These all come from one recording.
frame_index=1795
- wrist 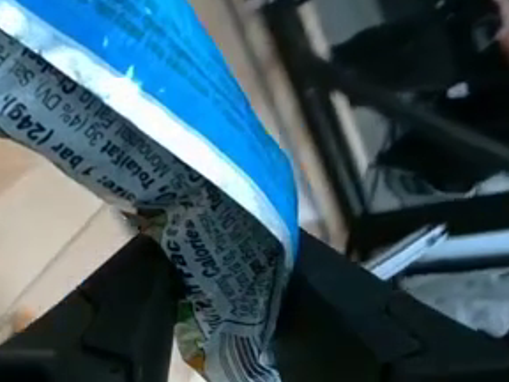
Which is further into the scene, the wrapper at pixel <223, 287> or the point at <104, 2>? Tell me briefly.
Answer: Probably the wrapper at pixel <223, 287>.
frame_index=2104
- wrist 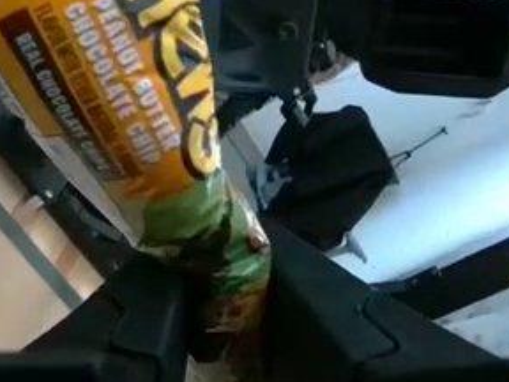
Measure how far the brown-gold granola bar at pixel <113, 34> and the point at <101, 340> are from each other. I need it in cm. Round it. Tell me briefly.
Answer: Around 3 cm, point to point.
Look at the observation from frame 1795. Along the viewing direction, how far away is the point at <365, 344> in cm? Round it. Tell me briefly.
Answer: Estimated at 7 cm.
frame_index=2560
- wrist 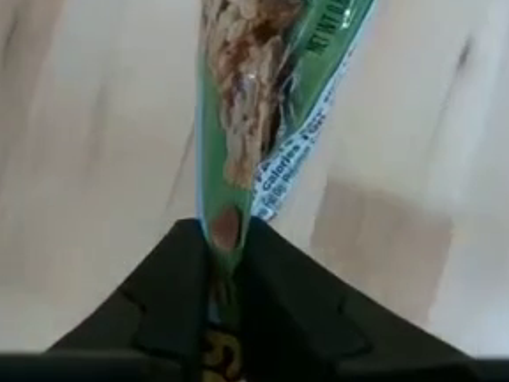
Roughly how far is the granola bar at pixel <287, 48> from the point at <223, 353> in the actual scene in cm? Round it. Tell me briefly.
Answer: roughly 5 cm
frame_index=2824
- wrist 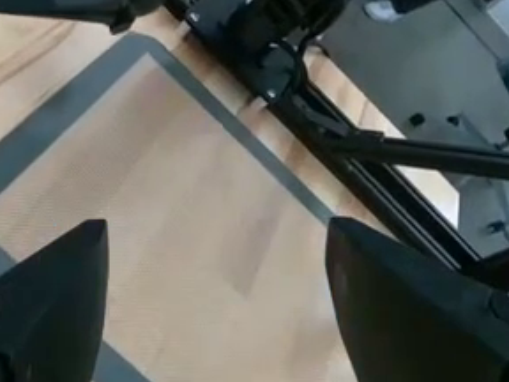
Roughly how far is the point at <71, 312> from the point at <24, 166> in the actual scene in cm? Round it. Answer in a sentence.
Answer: I get 32 cm.
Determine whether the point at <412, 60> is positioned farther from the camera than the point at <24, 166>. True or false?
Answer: true
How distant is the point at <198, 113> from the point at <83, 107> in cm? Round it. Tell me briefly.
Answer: Close to 12 cm.
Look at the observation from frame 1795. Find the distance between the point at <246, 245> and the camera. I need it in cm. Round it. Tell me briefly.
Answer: 8 cm from the camera.
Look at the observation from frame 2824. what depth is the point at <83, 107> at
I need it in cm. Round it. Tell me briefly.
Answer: Looks like 43 cm.
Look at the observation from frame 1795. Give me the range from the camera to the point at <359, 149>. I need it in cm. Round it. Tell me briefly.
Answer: Approximately 78 cm.
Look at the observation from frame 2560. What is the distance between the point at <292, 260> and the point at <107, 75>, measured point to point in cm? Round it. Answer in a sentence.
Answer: I get 8 cm.
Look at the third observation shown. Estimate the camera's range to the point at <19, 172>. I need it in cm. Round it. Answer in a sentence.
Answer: It's roughly 14 cm from the lens.
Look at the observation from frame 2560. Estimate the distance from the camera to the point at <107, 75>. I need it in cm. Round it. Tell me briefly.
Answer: About 15 cm from the camera.
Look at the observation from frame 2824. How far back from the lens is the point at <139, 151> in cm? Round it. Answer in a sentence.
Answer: Its depth is about 45 cm.
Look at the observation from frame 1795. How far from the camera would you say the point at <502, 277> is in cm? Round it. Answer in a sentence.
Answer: It's roughly 299 cm from the lens.
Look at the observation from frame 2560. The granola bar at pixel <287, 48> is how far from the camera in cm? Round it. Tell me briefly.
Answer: Estimated at 10 cm.
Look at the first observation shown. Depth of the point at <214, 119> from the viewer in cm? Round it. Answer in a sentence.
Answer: The point at <214, 119> sits about 7 cm away.
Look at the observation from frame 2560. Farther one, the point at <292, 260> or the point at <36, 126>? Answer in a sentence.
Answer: That would be the point at <36, 126>.
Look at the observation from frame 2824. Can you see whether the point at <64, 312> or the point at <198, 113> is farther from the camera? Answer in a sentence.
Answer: That's the point at <198, 113>.
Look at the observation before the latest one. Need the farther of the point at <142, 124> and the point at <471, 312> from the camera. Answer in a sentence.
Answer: The point at <471, 312>, it's more distant.
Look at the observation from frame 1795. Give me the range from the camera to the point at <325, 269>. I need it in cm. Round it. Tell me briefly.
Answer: Maybe 8 cm.
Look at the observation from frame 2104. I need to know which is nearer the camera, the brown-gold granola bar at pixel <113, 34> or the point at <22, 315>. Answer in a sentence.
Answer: The brown-gold granola bar at pixel <113, 34> is closer.
